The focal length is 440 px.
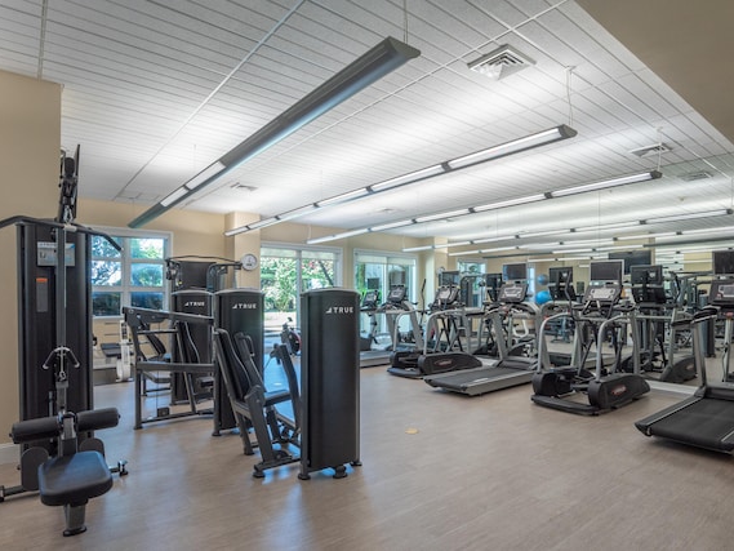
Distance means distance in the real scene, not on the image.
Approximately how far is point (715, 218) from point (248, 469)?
890 centimetres

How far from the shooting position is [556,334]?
1201cm

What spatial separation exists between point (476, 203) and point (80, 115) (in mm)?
7420

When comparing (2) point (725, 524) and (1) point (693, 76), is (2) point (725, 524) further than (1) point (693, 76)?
No

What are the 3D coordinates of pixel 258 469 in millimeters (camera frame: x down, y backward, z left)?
(1445, -3321, 806)

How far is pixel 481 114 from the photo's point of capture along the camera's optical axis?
509 cm

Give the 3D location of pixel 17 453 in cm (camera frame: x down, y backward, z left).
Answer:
(150, -384, 295)

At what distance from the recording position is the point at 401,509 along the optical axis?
109 inches

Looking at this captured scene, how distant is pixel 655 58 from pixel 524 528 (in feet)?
11.7

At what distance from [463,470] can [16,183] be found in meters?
4.58

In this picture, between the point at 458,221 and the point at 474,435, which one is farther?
the point at 458,221

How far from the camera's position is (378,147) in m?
6.29

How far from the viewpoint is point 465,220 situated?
11.8 m

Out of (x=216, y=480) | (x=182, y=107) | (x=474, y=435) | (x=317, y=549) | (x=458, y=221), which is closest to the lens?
(x=317, y=549)

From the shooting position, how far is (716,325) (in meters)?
9.96

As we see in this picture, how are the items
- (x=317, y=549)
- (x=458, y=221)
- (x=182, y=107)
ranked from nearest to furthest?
(x=317, y=549), (x=182, y=107), (x=458, y=221)

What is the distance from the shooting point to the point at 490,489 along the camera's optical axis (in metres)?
3.01

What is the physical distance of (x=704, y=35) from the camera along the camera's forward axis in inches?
120

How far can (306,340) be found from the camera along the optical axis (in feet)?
10.9

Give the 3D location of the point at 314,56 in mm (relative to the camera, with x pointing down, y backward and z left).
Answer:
(-1948, -3926, 466)

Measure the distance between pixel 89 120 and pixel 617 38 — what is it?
556 cm

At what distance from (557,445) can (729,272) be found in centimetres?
315

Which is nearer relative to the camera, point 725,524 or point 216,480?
point 725,524
